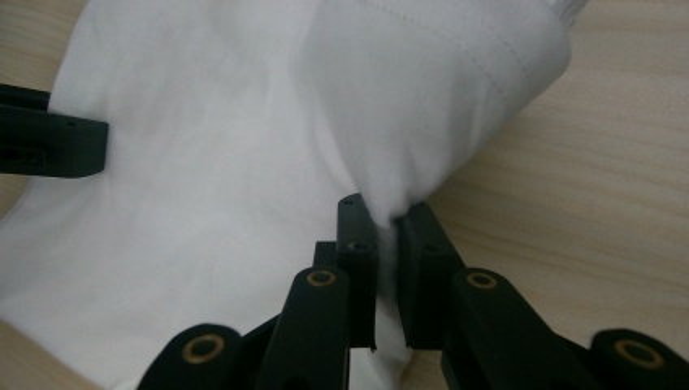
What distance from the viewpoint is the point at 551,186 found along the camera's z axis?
0.127 m

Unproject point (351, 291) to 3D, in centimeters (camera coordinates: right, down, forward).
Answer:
(0.2, 2.1, 7.5)

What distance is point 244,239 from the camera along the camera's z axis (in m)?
0.144

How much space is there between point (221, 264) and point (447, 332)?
107mm

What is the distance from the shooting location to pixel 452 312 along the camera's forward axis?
69mm

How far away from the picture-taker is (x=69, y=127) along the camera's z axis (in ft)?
0.417

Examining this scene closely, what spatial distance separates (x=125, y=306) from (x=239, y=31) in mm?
137

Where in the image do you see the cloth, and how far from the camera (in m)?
[246,163], 0.144 m

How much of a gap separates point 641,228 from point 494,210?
4.6cm

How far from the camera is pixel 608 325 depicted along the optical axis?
0.386ft

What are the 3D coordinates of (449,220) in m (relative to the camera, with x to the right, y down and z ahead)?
(0.041, 0.010, 0.136)

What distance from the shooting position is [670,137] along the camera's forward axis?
118mm

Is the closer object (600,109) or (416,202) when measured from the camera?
(416,202)

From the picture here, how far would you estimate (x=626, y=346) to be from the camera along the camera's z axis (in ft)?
0.173

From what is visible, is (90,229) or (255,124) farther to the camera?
(90,229)

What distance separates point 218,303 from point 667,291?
163 millimetres

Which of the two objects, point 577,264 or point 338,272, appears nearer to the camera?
point 338,272

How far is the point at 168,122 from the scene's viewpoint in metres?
0.155
